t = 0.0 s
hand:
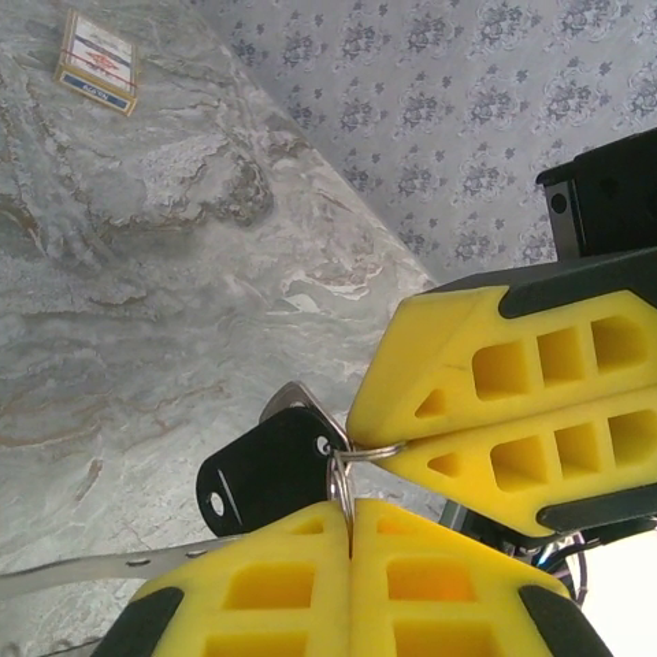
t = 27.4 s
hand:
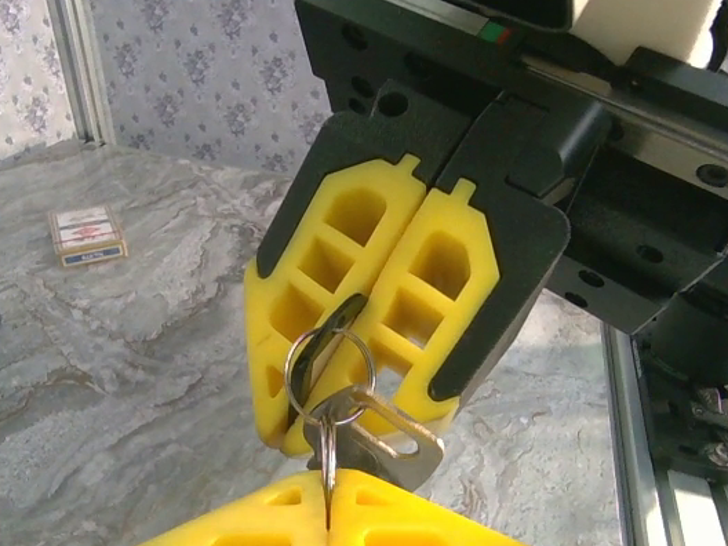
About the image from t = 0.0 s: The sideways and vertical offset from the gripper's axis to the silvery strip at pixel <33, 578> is 13.6 cm to the left and 12.6 cm down.
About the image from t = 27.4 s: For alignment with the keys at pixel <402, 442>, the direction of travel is right.
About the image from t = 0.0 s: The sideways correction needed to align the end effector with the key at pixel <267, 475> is 1.6 cm to the left.
